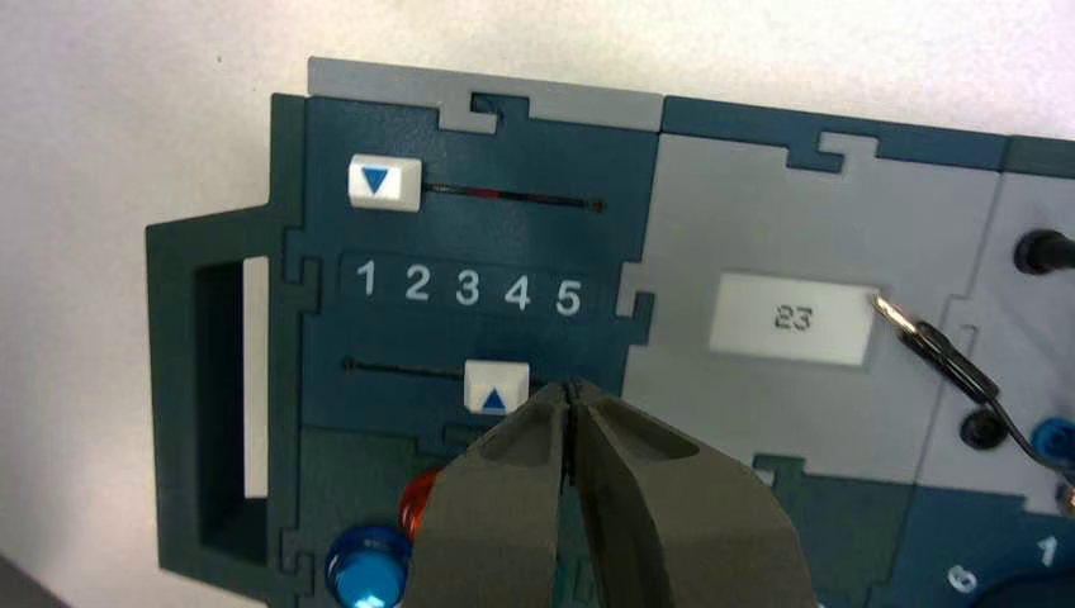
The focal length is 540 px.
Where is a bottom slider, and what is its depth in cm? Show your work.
Location: (497, 388)
Opposite edges: (494, 414), (497, 361)
Size in the image = √((497 - 494)² + (414 - 361)²) = 53 px
True size ≈ 1.6 cm
Depth = focal length · true size / size in the image = 540 · 1.6 / 53 = 16.3 cm
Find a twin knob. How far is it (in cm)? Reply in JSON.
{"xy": [384, 184], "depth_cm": 14.0}
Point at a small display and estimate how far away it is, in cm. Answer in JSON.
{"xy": [794, 318], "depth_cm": 16.4}
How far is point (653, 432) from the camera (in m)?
0.099
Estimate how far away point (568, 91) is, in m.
0.151
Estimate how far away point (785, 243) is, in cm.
15.9
